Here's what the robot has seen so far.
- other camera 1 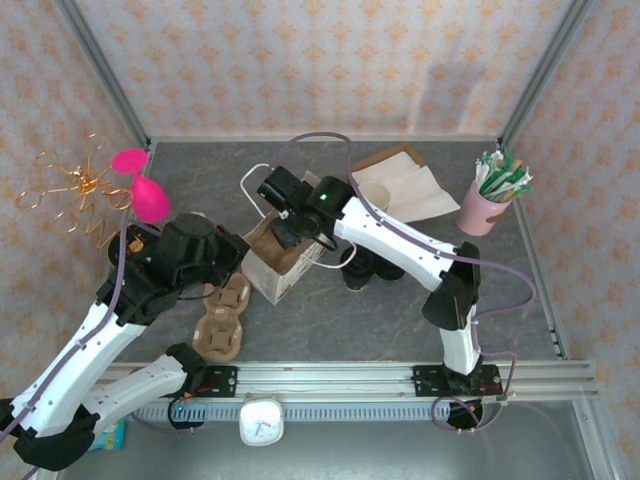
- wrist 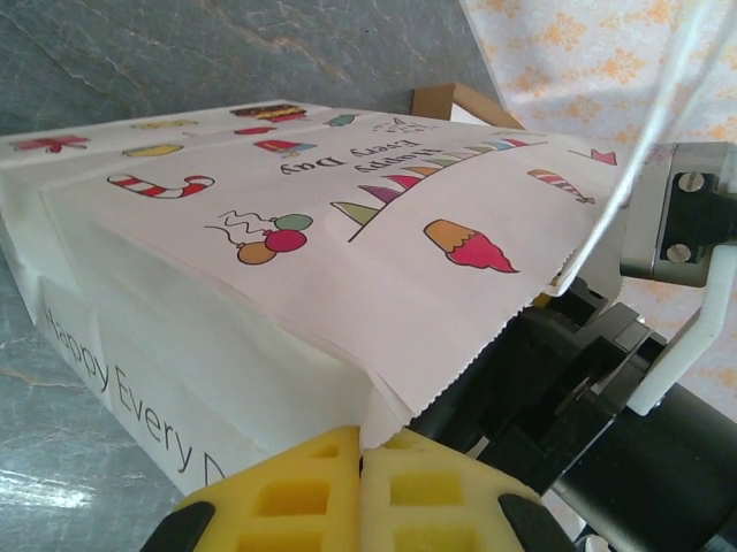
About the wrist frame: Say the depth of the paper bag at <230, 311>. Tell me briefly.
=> Roughly 0.112 metres from the viewpoint.
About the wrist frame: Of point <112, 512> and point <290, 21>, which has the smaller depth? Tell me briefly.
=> Point <112, 512> is nearer the lens.
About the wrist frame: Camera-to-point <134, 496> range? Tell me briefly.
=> Roughly 0.336 metres.
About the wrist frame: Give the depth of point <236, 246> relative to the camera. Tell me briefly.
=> The camera is 0.127 metres from point <236, 246>.
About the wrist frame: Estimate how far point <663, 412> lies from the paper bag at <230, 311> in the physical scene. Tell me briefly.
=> That's roughly 0.131 metres.
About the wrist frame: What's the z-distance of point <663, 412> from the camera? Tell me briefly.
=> Close to 0.137 metres.
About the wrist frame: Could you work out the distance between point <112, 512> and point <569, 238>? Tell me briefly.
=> Around 0.359 metres, point to point.
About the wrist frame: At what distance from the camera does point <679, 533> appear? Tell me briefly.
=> Somewhere near 0.125 metres.
